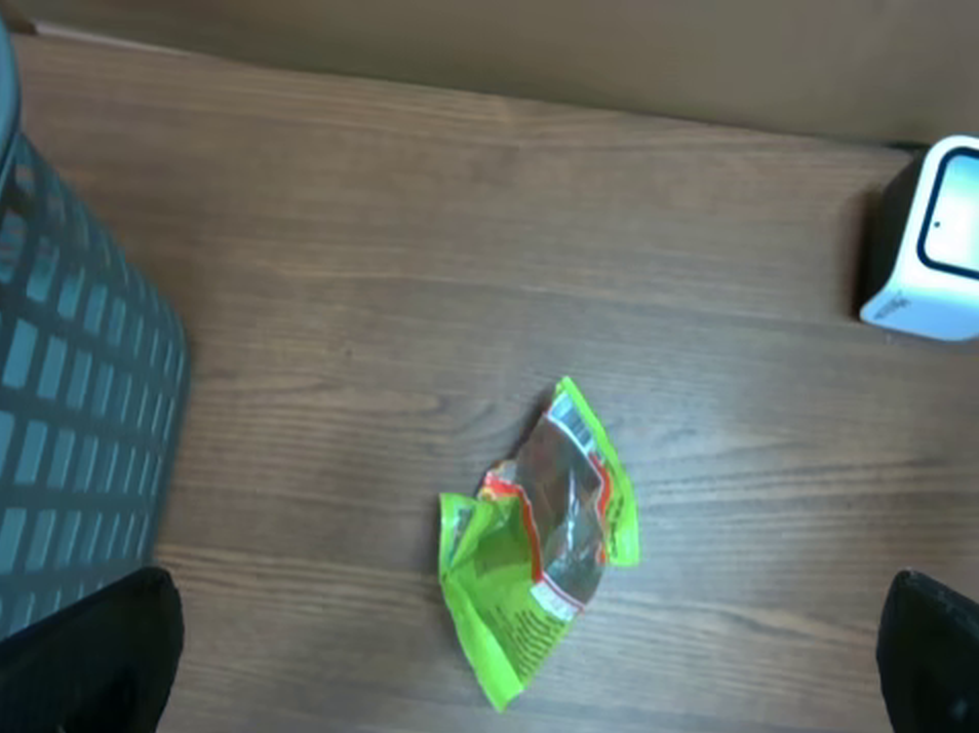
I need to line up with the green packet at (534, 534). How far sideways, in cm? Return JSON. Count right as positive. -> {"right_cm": 0.7}
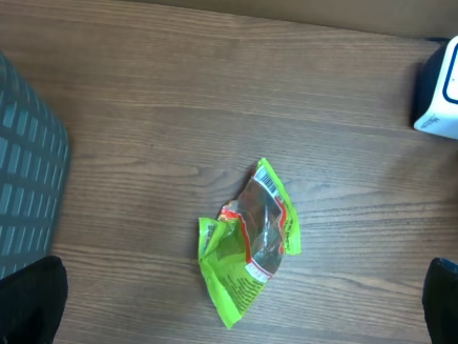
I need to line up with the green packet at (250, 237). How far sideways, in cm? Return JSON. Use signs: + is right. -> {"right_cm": 1.1}
